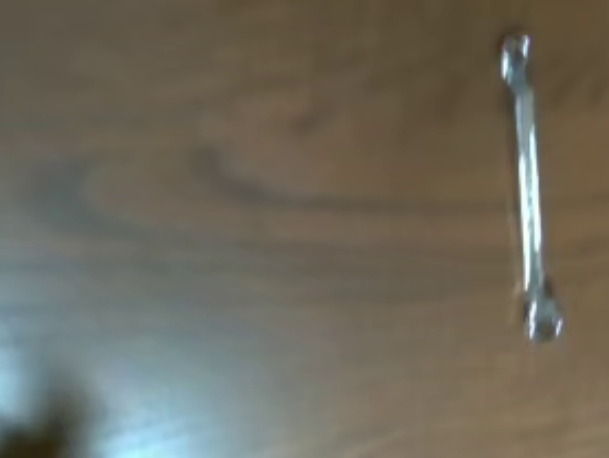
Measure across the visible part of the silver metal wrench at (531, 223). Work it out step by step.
Physical size ≈ 16.6 cm
Opposite edges: (508, 35), (546, 339)
Apparent size = √((546 - 508)² + (339 - 35)²) = 306 px
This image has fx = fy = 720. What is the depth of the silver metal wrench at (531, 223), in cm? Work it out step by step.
Depth = focal length · physical size / apparent size = 720 · 16.6 / 306 = 39.1 cm
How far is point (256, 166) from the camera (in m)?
0.362
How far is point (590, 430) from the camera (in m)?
0.420
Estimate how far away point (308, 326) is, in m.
0.380
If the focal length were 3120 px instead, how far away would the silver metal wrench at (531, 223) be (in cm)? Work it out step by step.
Depth = focal length · physical size / apparent size = 3120 · 16.6 / 306 = 169.3 cm
